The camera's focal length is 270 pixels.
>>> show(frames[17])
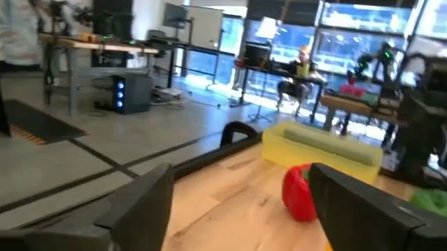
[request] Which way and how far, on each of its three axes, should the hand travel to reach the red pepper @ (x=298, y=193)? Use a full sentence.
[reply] For the jaws to reach the red pepper @ (x=298, y=193), they need to travel 11.2 cm to the right, 17.4 cm down and 25.5 cm forward.
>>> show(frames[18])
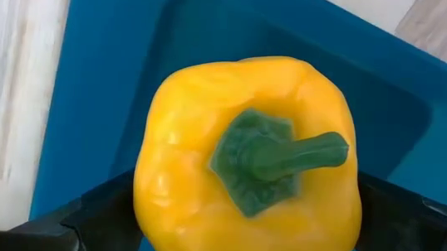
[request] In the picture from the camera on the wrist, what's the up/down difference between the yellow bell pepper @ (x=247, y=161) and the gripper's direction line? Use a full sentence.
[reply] The up/down offset of the yellow bell pepper @ (x=247, y=161) from the tool axis, in the gripper's frame, is 2.4 cm up.
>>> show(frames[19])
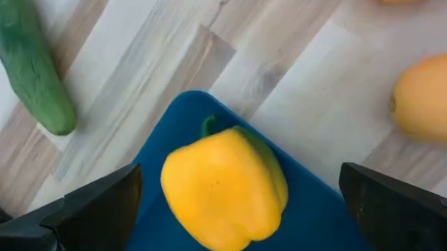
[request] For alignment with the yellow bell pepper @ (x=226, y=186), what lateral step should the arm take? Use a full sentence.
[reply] The arm's lateral step to align the jaws with the yellow bell pepper @ (x=226, y=186) is 0.4 cm to the left.
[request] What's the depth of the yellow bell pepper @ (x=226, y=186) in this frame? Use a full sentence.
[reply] The depth of the yellow bell pepper @ (x=226, y=186) is 15.8 cm.
